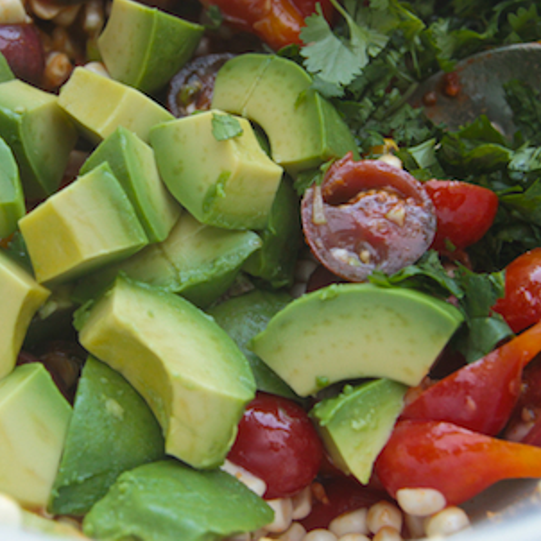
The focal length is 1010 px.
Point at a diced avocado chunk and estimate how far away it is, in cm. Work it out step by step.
Location: (355, 335)
Opposite edges: (251, 348), (461, 321)
Size in pixels = sqrt((461 - 251)^2 + (348 - 321)^2) = 212 px
Actual size: about 3.8 cm
Depth = focal length * actual size / size in pixels = 1010 * 3.8 / 212 = 18.1 cm
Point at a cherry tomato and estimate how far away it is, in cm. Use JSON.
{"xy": [457, 459], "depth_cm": 17.5}
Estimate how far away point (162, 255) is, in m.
0.194
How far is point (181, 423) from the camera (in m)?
0.170
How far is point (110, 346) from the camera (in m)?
0.178
